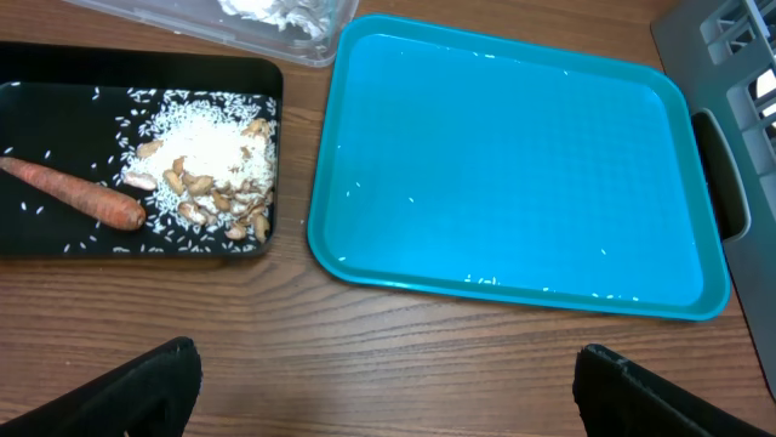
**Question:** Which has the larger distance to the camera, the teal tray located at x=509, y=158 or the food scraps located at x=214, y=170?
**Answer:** teal tray

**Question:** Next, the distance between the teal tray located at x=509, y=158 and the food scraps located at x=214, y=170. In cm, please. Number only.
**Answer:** 28.7

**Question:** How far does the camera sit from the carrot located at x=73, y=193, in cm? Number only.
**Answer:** 30.7

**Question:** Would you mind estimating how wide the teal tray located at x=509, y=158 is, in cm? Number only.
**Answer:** 41.4

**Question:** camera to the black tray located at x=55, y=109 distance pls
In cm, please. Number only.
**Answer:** 35.3

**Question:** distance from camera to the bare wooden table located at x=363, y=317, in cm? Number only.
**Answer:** 33.4

